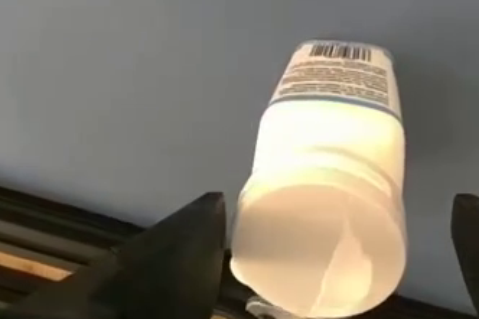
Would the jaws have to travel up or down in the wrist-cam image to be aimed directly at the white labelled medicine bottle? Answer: up
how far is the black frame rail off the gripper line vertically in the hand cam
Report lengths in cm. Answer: down 6.1cm
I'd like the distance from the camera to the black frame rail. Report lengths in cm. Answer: ~21.5cm
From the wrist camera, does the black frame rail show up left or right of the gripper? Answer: left
